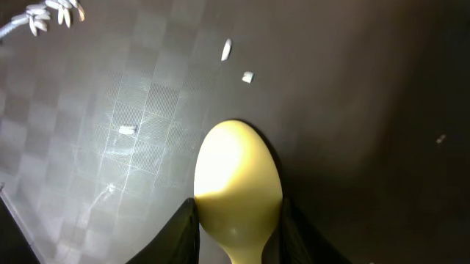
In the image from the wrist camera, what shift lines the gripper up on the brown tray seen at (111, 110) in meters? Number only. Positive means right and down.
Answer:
[-0.050, -0.038]
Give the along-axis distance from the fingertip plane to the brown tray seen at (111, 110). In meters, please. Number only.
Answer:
0.020
